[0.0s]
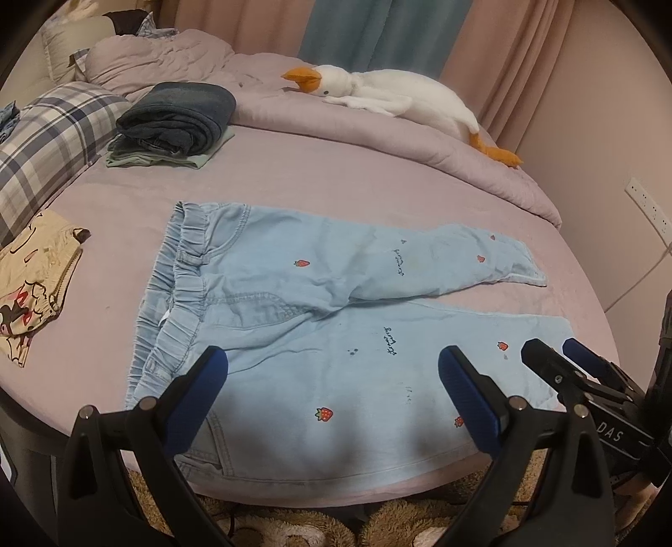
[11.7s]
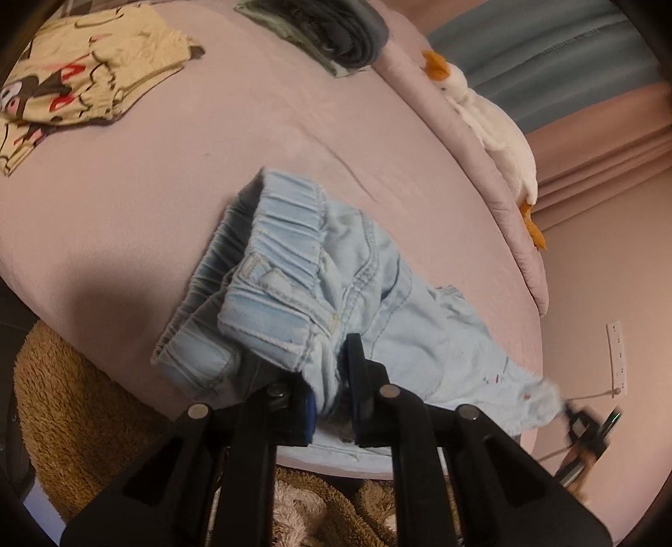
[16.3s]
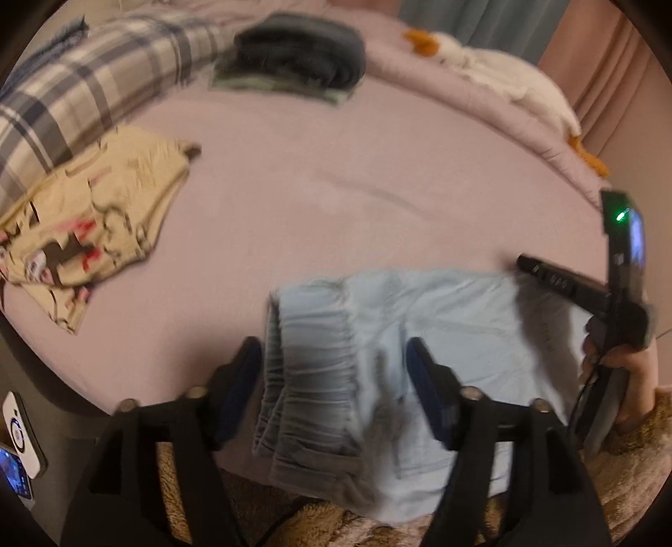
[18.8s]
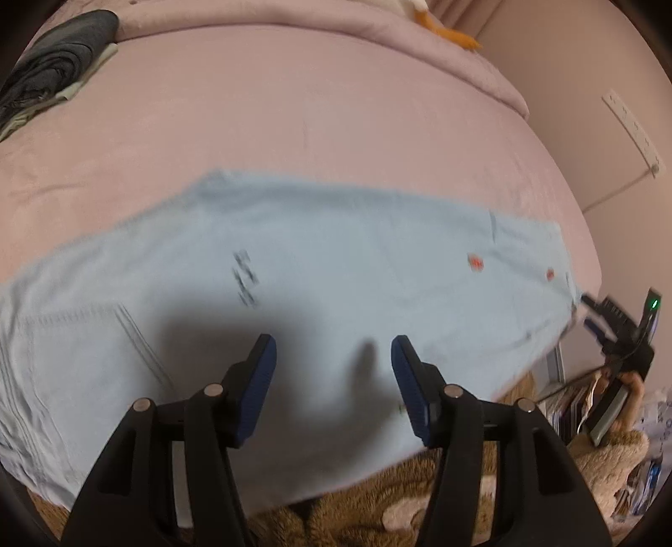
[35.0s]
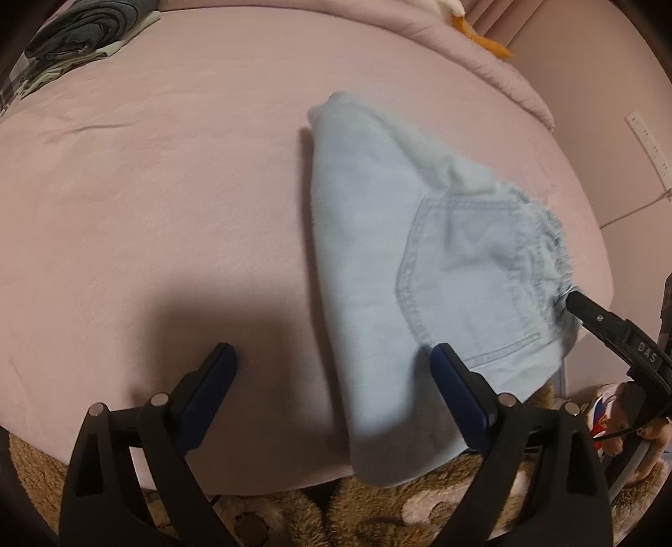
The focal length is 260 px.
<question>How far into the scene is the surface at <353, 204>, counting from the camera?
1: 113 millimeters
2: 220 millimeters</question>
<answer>1: 113 millimeters</answer>
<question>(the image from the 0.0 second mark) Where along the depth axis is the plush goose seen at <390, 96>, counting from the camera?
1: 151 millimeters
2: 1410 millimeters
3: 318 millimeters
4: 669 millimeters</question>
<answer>4: 669 millimeters</answer>
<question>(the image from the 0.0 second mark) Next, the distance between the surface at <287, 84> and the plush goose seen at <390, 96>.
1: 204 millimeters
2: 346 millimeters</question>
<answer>2: 346 millimeters</answer>
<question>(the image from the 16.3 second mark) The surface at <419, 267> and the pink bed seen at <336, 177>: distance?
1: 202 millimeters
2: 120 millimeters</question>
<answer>2: 120 millimeters</answer>
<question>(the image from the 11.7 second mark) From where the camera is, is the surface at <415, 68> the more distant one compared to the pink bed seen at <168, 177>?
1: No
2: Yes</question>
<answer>2: Yes</answer>
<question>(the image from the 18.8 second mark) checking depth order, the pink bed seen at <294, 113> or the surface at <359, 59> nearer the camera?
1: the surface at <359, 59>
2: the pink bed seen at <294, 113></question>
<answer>2: the pink bed seen at <294, 113></answer>
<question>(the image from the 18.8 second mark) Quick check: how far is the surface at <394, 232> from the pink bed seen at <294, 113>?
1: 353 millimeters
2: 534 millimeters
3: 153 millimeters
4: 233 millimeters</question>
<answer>3: 153 millimeters</answer>
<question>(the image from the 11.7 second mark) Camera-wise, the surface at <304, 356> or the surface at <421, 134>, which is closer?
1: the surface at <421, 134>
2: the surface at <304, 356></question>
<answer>2: the surface at <304, 356></answer>
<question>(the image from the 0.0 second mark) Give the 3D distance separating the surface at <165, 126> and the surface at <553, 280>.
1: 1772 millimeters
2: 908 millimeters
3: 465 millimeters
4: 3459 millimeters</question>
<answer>2: 908 millimeters</answer>
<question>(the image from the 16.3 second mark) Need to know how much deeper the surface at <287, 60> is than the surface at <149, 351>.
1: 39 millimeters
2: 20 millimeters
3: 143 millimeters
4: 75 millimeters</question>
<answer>3: 143 millimeters</answer>
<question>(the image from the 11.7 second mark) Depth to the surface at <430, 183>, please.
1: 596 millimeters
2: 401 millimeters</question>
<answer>2: 401 millimeters</answer>
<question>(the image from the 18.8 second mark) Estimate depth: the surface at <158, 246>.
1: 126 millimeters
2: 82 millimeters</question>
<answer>1: 126 millimeters</answer>
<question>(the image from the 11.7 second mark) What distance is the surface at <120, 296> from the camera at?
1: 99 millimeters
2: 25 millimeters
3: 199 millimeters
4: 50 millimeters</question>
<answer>1: 99 millimeters</answer>
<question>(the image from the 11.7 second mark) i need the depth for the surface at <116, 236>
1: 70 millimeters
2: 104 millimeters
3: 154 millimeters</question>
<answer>2: 104 millimeters</answer>
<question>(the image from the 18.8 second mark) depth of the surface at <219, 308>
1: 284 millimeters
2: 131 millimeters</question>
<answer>2: 131 millimeters</answer>
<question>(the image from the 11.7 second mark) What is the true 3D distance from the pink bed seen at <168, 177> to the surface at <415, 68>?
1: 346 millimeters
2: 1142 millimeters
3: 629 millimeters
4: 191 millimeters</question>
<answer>3: 629 millimeters</answer>
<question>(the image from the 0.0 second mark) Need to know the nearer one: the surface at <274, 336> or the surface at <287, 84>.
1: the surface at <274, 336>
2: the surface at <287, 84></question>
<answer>1: the surface at <274, 336></answer>
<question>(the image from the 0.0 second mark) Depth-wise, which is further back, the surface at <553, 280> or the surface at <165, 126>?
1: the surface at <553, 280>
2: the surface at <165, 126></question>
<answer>1: the surface at <553, 280></answer>
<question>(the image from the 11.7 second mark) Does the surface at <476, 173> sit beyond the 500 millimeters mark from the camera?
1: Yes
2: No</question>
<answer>1: Yes</answer>
